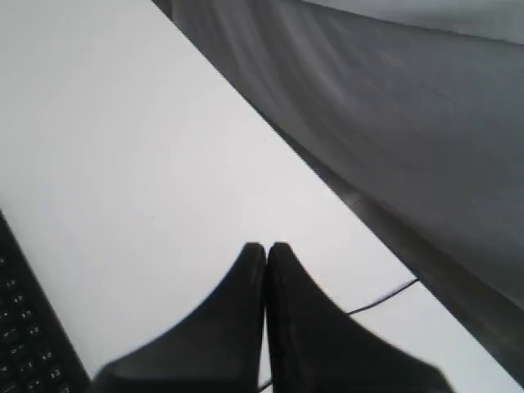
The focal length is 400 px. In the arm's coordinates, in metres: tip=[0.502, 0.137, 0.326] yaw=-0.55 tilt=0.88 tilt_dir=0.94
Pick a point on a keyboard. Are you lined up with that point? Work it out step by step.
Keyboard: at (38, 359)
Going straight down, the gripper lands at: (220, 379)
Error right in the picture ≈ -0.171 m
Error up in the picture ≈ 0.011 m
Picture right, in the arm's axes = (cos(yaw), sin(yaw)) = (cos(-0.55), sin(-0.55)) = (0.853, -0.523)
Picture up, in the arm's axes = (-sin(yaw), cos(yaw)) = (0.523, 0.853)
Move = error right × picture right + error up × picture up = -0.171 × (0.853, -0.523) + 0.011 × (0.523, 0.853) = (-0.140, 0.099) m
Goal = tip + move = (0.502, 0.137) + (-0.140, 0.099) = (0.362, 0.236) m
Length of the move = √((-0.140)² + 0.099²) = 0.171 m
Lined up (within 0.02 m)? 0.171 ≥ 0.02, so no
